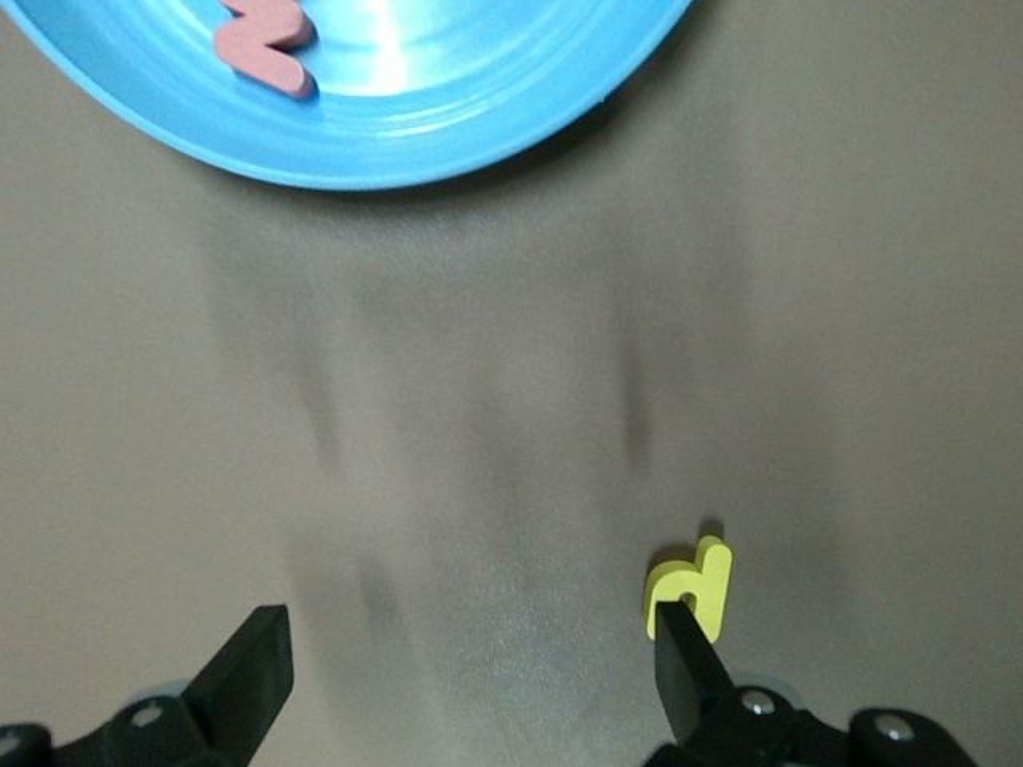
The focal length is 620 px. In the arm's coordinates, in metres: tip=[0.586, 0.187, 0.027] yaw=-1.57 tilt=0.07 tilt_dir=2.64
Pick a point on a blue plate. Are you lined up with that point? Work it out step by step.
Blue plate: pixel (481, 120)
Where the gripper would land: (483, 555)
Error right in the image ≈ 0.003 m
Error up in the image ≈ 0.127 m
Image right, in the arm's axes = (cos(yaw), sin(yaw)) = (cos(-1.57), sin(-1.57)) = (0.001, -1.000)
Image up, in the arm's axes = (-sin(yaw), cos(yaw)) = (1.000, 0.001)
Move = error right × image right + error up × image up = 0.003 × (0.001, -1.000) + 0.127 × (1.000, 0.001) = (0.127, -0.003) m
Goal = tip + move = (0.586, 0.187) + (0.127, -0.003) = (0.713, 0.184) m
Length of the move = √(0.127² + (-0.003)²) = 0.127 m
Lined up (within 0.02 m)? 0.127 ≥ 0.02, so no
